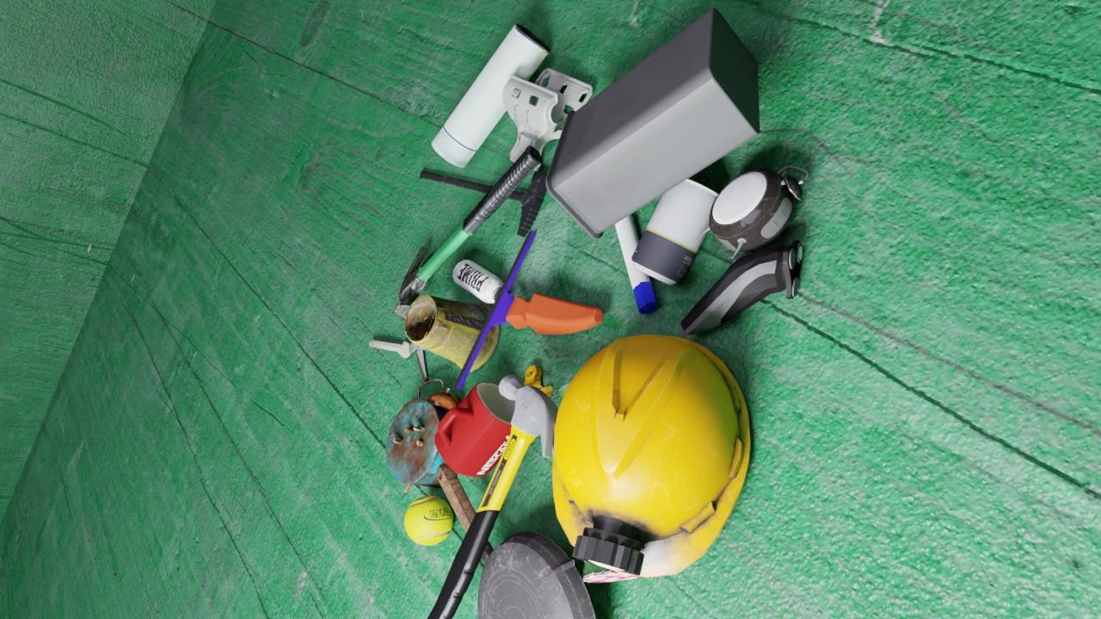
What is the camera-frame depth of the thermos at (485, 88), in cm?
122.0
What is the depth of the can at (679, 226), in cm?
89.6
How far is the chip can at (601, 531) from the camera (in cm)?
87.9
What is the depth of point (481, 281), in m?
1.115
